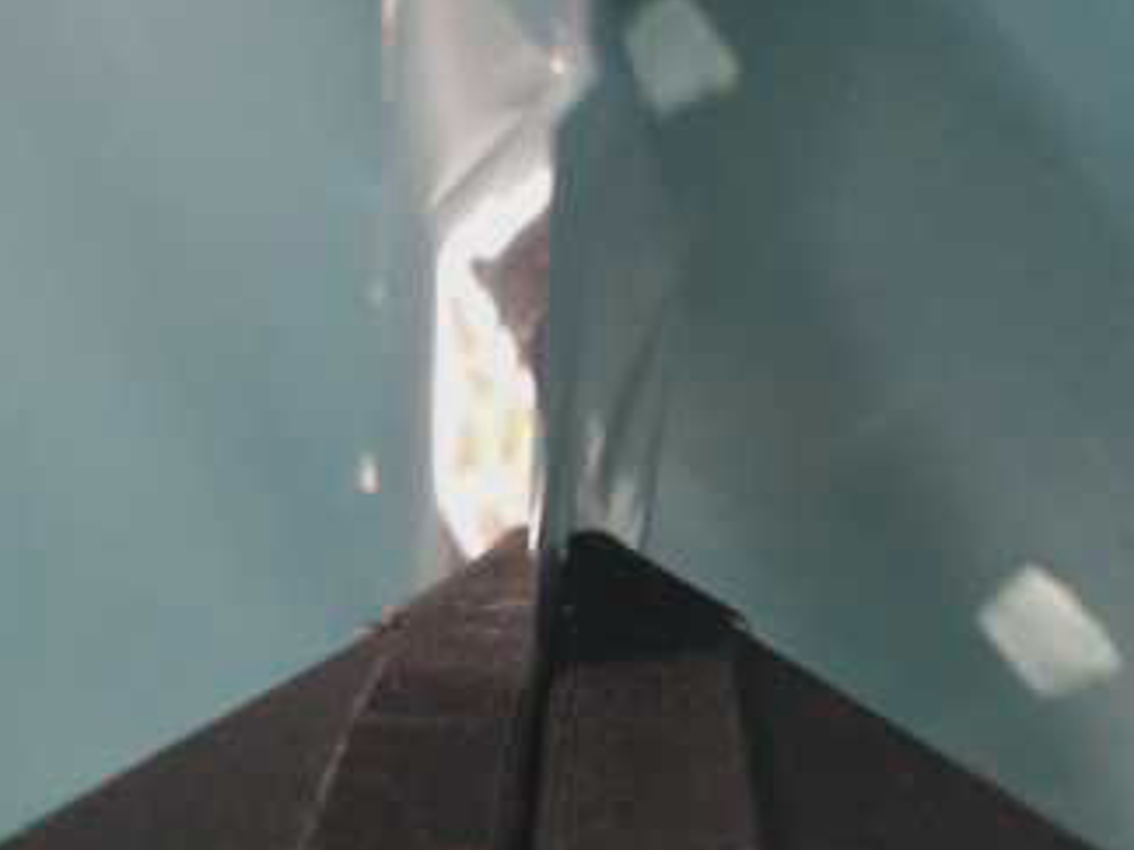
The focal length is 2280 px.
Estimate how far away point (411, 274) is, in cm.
30.0
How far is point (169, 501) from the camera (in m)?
0.320
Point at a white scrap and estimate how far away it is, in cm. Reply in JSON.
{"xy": [1051, 631], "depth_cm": 29.1}
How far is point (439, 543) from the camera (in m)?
0.311
